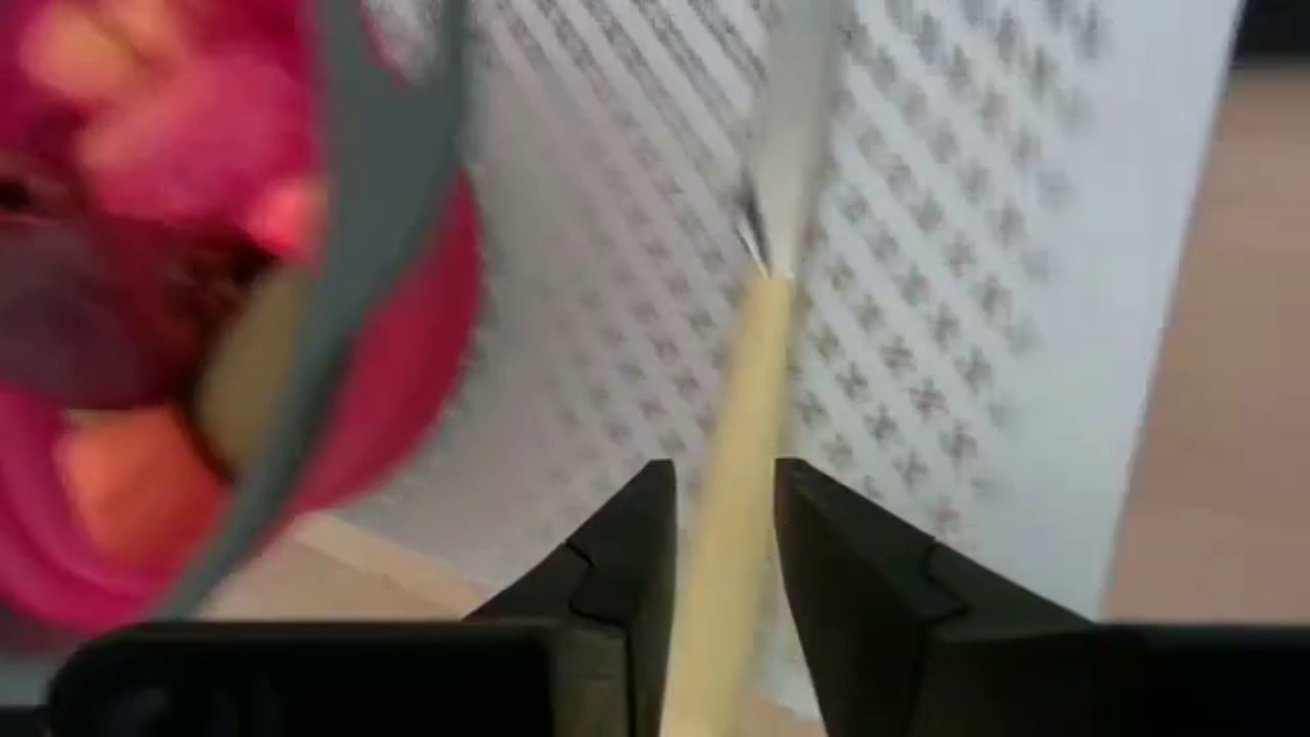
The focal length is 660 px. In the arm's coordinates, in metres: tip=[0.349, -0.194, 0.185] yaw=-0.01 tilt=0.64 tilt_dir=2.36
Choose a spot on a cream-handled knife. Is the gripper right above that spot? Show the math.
Cream-handled knife: pixel (717, 604)
Going straight down, the gripper lands at: (804, 466)
Offset right in the image ≈ -0.017 m
Offset up in the image ≈ -0.031 m
Image right, in the arm's axes = (cos(yaw), sin(yaw)) = (cos(-0.01), sin(-0.01)) = (1.000, -0.010)
Image up, in the arm's axes = (-sin(yaw), cos(yaw)) = (0.010, 1.000)
Move = offset right × image right + offset up × image up = -0.017 × (1.000, -0.010) + (-0.031) × (0.010, 1.000) = (-0.017, -0.031) m
Goal = tip + move = (0.349, -0.194) + (-0.017, -0.031) = (0.332, -0.225) m
Distance to move = √((-0.017)² + (-0.031)²) = 0.035 m
Lined up (within 0.02 m)? 0.035 ≥ 0.02, so no
